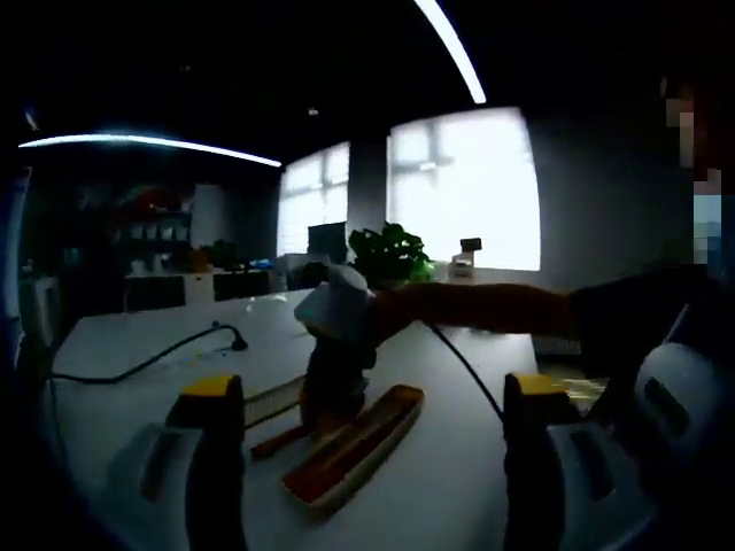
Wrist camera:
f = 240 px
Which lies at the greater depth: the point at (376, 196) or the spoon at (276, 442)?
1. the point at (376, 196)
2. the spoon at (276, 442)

1

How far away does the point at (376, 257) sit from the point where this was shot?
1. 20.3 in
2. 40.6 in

2

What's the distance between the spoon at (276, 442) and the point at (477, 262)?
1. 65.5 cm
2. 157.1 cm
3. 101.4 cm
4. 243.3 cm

4

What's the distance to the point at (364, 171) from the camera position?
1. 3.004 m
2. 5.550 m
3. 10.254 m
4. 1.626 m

1

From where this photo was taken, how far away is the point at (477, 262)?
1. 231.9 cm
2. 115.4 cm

1

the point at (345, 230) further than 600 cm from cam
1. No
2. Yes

1

